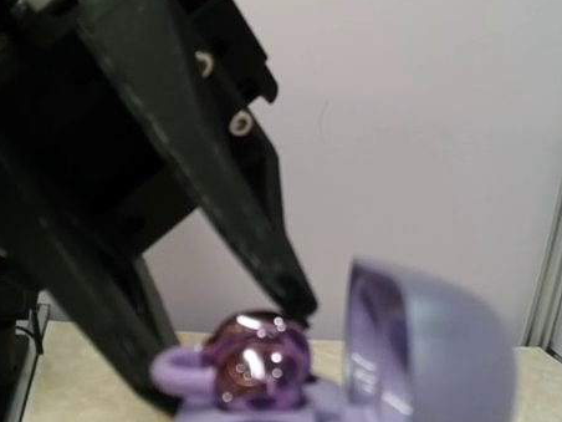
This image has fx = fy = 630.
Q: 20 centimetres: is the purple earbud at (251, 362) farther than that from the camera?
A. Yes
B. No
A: B
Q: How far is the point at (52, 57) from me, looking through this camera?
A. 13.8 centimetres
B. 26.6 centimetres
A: A
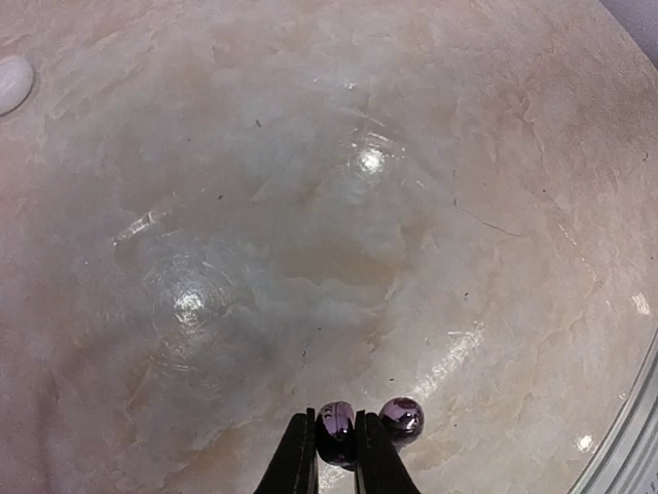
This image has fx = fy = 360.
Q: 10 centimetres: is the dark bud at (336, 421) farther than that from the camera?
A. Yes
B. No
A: B
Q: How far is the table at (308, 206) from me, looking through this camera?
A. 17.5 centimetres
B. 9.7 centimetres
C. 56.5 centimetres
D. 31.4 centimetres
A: A
